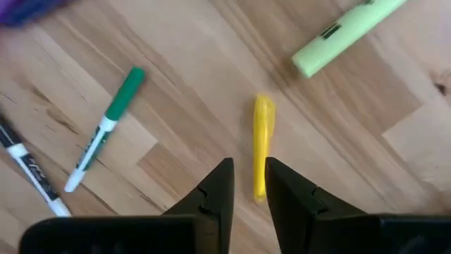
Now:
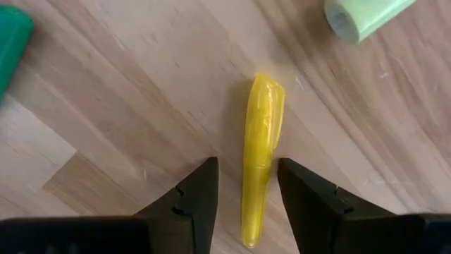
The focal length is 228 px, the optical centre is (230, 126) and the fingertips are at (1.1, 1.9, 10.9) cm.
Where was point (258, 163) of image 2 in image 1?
[262, 146]
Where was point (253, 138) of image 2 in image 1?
[257, 131]
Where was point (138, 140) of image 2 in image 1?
[193, 135]
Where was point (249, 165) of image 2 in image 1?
[256, 147]
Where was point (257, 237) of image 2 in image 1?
[261, 192]
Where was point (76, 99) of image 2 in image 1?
[160, 112]
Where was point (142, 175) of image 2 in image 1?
[194, 156]
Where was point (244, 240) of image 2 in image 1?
[255, 196]
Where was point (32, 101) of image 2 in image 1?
[137, 113]
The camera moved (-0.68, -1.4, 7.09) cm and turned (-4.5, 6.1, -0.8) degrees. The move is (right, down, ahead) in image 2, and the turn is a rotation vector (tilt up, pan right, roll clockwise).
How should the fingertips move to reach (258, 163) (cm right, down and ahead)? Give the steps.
Match in image 1: (262, 146)
Lens distortion: small
With the camera's turn undone = (262, 146) rotated by (4.5, -6.1, 0.8) degrees = (237, 128)
Shift in y = 128 - 163 = -35 px
Pixels from centre = 128 - 126 = 2 px
Depth = (focal length · move down - pixels from centre · move ahead) / shift = (228 · (-1.4) - 2 · 7.09) / (-35) = (-319.2 - 14.18) / (-35) = -333.38 / (-35) = 9.5 cm
Right of the camera = (x - centre x) · depth / focal length = (258 - 230) · 9.5 / 228 = 1.2 cm
Down from the camera = (y - centre y) · depth / focal length = (163 - 126) · 9.5 / 228 = 1.5 cm
Offset = (right, down, depth) - fingertips = (1.2, 1.5, 9.5) - (1.1, 1.9, 10.9) = (0.1, -0.4, -1.4) cm
Is that point where the fingertips would close? yes
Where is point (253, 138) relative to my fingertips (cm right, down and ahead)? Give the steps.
Match in image 1: (257, 131)
Lens distortion: small
With the camera's turn undone = (257, 131) rotated by (4.5, -6.1, 0.8) degrees = (233, 113)
Shift in y = 113 - 138 = -25 px
Pixels from centre = 113 - 126 = -13 px
Depth = (focal length · move down - pixels from centre · move ahead) / shift = (228 · (-1.4) - (-13) · 7.09) / (-25) = (-319.2 - (-92.17)) / (-25) = -227.03 / (-25) = 9.1 cm
Right of the camera = (x - centre x) · depth / focal length = (253 - 230) · 9.1 / 228 = 0.9 cm
Down from the camera = (y - centre y) · depth / focal length = (138 - 126) · 9.1 / 228 = 0.5 cm
Offset = (right, down, depth) - fingertips = (0.9, 0.5, 9.1) - (1.1, 1.9, 10.9) = (-0.2, -1.4, -1.8) cm
Is that point where the fingertips would close? no
